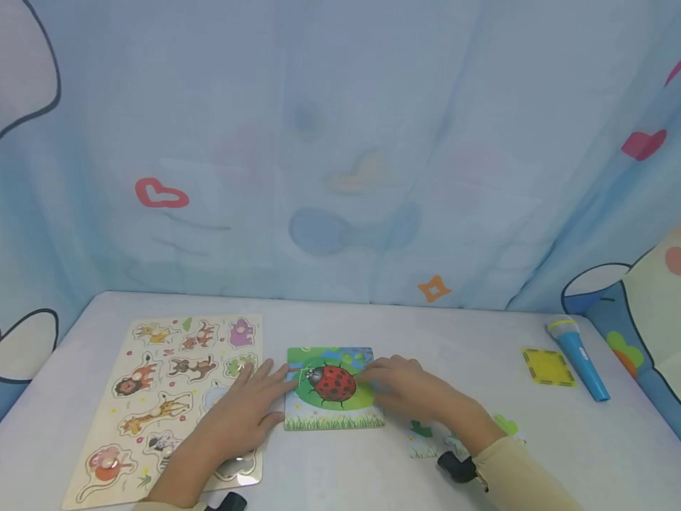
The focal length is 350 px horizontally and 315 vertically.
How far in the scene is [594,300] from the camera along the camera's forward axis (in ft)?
2.356

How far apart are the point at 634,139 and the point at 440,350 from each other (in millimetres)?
475

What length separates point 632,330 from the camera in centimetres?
65.7

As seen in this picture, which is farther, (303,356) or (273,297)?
(273,297)

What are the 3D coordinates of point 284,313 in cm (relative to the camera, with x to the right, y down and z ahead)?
(-10.9, 12.4, 67.9)

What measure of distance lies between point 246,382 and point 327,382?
12.8 cm

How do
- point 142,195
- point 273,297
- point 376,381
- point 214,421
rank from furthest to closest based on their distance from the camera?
point 273,297, point 376,381, point 142,195, point 214,421

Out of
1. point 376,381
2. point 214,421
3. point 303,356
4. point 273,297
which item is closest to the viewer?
point 214,421

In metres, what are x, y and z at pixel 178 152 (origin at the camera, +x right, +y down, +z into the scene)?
(-0.211, -0.148, 0.456)

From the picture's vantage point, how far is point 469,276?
649 mm

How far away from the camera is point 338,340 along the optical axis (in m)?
0.639

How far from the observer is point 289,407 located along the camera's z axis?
20.67 inches

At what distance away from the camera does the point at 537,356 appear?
2.131 ft

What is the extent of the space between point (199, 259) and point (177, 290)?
11.6cm

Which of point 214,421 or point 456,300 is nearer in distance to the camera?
point 214,421

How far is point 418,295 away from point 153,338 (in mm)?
486

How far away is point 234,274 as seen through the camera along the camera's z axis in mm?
640

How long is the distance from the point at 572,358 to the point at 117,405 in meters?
0.755

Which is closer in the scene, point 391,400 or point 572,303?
point 391,400

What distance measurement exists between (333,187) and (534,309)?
53.9cm

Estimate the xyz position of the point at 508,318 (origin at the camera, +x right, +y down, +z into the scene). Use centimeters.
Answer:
(35.0, 14.6, 72.2)

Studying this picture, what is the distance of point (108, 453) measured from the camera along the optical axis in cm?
44.7

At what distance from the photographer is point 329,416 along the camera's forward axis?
0.519m
